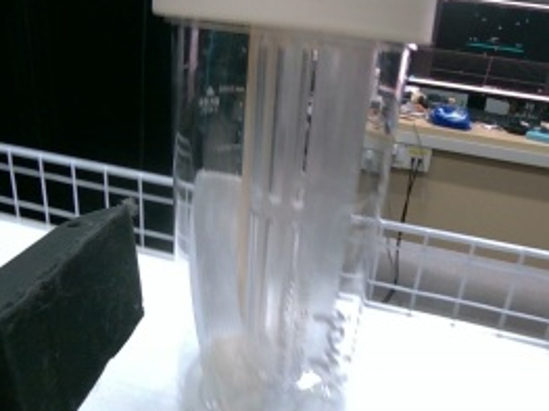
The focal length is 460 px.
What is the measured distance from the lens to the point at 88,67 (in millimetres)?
1297

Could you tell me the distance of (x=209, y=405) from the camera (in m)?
0.168

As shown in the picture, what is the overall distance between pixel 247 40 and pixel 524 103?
1878mm

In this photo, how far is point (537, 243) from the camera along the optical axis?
1470 millimetres

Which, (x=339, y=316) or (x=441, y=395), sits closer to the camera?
(x=339, y=316)

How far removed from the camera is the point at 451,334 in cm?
24.4

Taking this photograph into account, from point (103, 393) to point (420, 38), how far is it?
0.183m

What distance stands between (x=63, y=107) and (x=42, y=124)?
0.073 m

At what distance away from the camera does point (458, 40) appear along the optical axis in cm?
168.0

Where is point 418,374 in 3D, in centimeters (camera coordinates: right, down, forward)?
(7.0, 8.2, 21.5)

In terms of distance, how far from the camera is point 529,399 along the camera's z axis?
0.202 metres

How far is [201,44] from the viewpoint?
0.402 ft

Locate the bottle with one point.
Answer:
[284,232]

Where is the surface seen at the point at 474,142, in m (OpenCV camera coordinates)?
(0.642, -0.201, 1.389)

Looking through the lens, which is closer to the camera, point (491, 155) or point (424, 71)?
point (491, 155)

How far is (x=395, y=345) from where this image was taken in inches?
9.18

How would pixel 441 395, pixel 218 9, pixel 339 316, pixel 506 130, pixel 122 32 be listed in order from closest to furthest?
pixel 218 9 < pixel 339 316 < pixel 441 395 < pixel 122 32 < pixel 506 130

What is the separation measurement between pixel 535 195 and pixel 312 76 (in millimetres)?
1550
